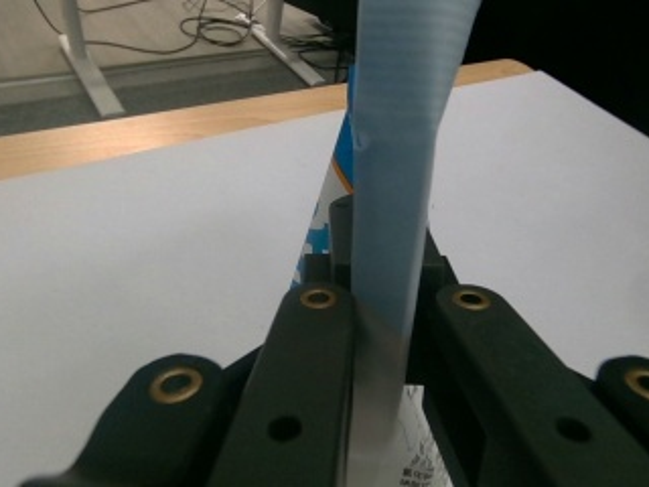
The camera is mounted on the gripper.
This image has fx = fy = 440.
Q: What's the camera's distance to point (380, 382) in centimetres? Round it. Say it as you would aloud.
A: Eight centimetres.
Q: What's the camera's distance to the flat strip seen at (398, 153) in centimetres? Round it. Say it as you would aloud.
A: Seven centimetres.
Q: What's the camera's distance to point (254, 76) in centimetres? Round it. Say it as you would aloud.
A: One hundred seventy-five centimetres.
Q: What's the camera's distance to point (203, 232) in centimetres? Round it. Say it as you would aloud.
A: Twenty-six centimetres.
